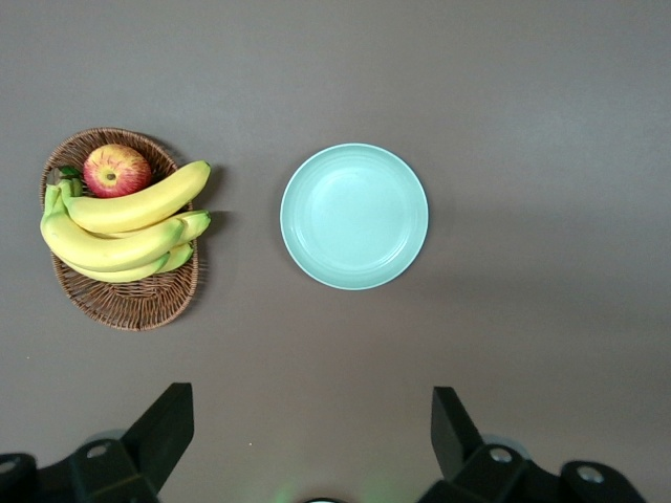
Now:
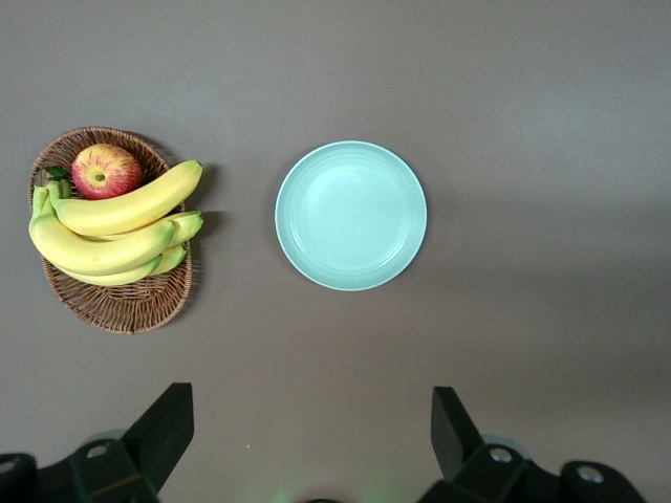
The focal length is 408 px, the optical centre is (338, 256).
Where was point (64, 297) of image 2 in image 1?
[72, 293]
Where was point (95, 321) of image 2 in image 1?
[102, 318]
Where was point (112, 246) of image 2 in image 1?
[121, 244]
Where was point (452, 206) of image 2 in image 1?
[453, 208]
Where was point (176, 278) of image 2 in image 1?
[182, 276]
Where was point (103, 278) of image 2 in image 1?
[111, 274]
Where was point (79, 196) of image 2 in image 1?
[89, 195]
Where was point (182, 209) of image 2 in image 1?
[190, 208]
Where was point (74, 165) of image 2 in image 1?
[86, 164]
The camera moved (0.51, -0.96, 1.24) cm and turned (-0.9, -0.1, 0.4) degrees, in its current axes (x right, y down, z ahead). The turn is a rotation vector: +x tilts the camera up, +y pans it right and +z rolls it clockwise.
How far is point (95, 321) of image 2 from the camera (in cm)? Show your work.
Match in image 1: (102, 318)
Lens distortion: small
Corrected for the turn = (102, 318) rotated by (0.9, 0.1, -0.4) degrees = (104, 313)
Disparity in x = 104 - 95 = 9 px, too small to triangulate
Estimated depth: about 57.1 cm
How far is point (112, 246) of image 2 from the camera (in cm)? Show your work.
Match in image 1: (121, 244)
Lens distortion: small
Corrected for the turn = (121, 244) rotated by (0.9, 0.1, -0.4) degrees = (122, 239)
Disparity in x = 122 - 112 = 10 px
Pixels from centre = 122 - 338 = -216 px
Depth = (focal length * move right - pixels from centre * move ahead) / disparity = (408 * 0.51 - (-216) * 1.24) / 10 = (208.08 - (-267.84)) / 10 = 475.92 / 10 = 47.6 cm
